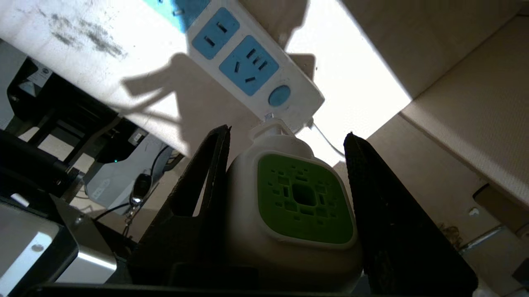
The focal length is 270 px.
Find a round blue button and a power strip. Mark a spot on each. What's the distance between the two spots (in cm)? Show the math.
Round blue button: at (279, 95), depth ≈ 21.9 cm
Power strip: at (264, 78), depth ≈ 20.9 cm
Gap in the image plane ≈ 1.7 cm
Depth gap = 21.9 − 20.9 = 1.0 cm
Straight-line distance = √(gap in the image plane² + depth gap²) = √(1.7² + 1.0²) = 2.0 cm
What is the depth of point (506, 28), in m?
0.24
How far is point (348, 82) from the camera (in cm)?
25.2
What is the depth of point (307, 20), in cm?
21.9
